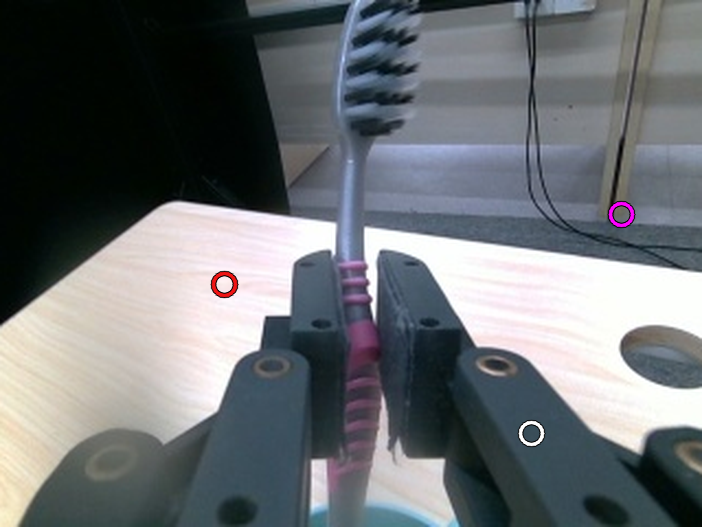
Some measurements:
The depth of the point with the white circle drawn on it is 0.059 m.
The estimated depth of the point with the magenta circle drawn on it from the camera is 1.438 m.
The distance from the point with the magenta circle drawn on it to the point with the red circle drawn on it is 1.349 m.
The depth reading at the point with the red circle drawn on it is 0.447 m.
